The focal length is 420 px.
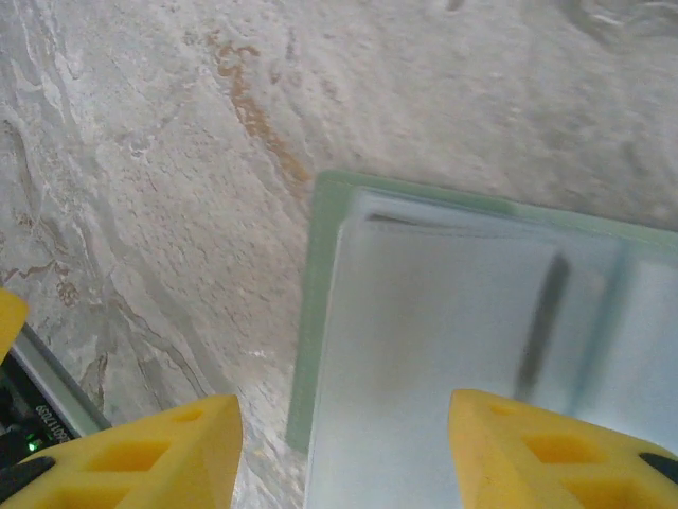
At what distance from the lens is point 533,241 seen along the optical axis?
0.346ft

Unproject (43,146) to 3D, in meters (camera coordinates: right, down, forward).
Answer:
(-0.172, -0.063, 0.237)

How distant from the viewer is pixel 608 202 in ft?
0.32

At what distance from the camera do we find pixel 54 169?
23.4 centimetres

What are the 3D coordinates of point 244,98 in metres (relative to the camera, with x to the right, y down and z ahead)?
(-0.036, -0.058, 0.153)

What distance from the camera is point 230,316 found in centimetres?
17.4

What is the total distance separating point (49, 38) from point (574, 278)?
271 millimetres

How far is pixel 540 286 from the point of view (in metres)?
0.10

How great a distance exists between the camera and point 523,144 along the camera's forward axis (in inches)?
4.19

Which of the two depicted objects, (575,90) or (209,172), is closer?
(575,90)

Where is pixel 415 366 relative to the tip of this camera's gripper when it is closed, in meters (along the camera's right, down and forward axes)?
(0.022, -0.001, 0.034)

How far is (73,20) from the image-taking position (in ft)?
0.67

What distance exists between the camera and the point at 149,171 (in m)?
0.19

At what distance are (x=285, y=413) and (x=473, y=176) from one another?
0.12 meters

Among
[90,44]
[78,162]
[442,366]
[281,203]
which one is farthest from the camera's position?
[78,162]

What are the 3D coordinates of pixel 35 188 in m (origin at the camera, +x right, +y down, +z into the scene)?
(-0.186, -0.041, 0.250)

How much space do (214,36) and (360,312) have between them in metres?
0.12

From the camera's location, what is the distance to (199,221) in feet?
0.58

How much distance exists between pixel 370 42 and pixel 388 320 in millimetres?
85

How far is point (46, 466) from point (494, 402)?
7.9cm

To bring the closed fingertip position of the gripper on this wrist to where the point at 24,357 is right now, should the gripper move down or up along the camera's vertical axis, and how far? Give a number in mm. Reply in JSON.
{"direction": "down", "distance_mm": 35}

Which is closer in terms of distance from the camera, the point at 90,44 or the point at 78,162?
the point at 90,44

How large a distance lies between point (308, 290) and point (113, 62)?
0.478 feet

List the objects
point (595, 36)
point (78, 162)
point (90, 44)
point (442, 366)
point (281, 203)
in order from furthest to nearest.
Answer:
point (78, 162)
point (90, 44)
point (281, 203)
point (442, 366)
point (595, 36)

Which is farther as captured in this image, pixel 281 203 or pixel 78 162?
pixel 78 162

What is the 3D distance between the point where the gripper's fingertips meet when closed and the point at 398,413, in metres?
0.05

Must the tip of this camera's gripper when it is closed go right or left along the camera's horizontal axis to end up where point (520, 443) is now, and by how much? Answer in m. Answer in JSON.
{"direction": "right", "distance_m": 0.028}
